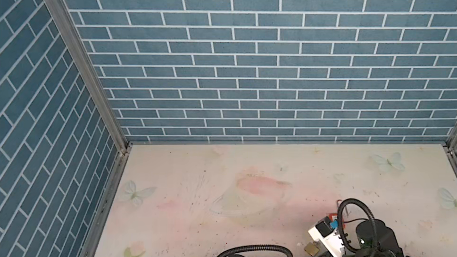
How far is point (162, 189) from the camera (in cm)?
110.2
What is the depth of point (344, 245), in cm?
72.2
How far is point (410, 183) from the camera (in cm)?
113.9
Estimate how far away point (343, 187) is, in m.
1.121
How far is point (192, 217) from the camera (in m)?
1.033
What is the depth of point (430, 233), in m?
1.018
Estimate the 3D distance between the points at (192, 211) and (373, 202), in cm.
56.0
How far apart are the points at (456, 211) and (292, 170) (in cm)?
52.5
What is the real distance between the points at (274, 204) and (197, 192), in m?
0.251
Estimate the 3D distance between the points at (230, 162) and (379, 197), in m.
0.506
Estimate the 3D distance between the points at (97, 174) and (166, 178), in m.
0.215
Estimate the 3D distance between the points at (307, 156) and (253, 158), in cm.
18.9
